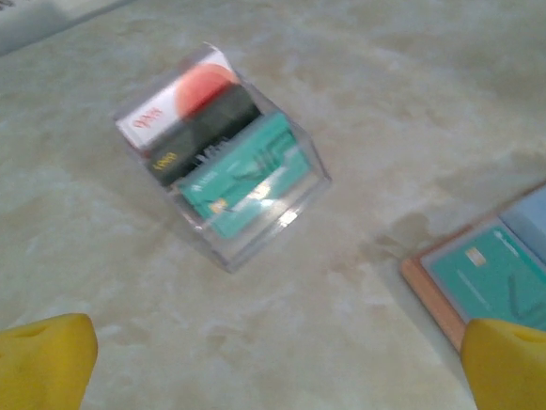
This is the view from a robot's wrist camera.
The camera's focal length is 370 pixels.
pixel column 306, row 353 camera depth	23.4 centimetres
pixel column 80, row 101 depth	39.7 centimetres
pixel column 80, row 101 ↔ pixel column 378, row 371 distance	38.7 centimetres
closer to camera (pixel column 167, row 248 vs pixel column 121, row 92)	pixel column 167, row 248
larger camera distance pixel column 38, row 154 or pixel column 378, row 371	pixel column 38, row 154
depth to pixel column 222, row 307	25.9 centimetres
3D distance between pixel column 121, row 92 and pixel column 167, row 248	19.9 centimetres
